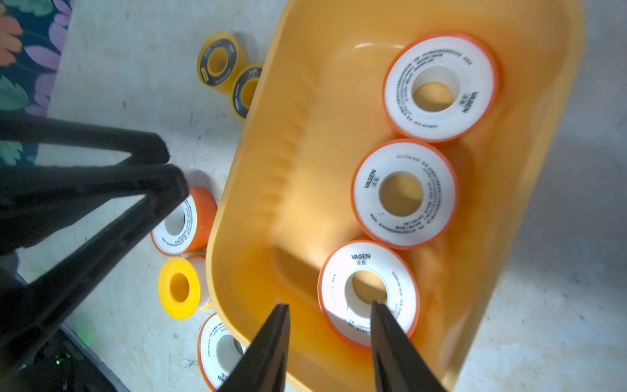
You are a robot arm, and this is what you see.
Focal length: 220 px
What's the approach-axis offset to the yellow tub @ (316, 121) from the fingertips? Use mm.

Looks like 136mm.

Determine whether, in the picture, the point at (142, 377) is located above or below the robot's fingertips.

In the picture, the point at (142, 377) is below the robot's fingertips.

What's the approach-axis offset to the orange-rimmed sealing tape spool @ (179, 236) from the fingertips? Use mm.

Looks like 112mm.

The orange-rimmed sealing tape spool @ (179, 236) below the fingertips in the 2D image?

Nope.

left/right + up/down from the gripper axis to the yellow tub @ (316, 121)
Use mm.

The in-plane displacement from the gripper axis to the yellow tub @ (316, 121) amounts to 6mm to the left and 53mm up.

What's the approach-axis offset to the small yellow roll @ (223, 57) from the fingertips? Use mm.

Looks like 198mm.

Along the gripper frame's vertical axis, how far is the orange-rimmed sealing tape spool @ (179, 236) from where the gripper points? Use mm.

You'd move 46mm down.

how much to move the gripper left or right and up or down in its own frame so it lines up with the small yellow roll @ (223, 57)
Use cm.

The gripper should go 10.5cm to the left and 10.2cm up.

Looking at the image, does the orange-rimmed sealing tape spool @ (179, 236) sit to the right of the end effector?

Nope

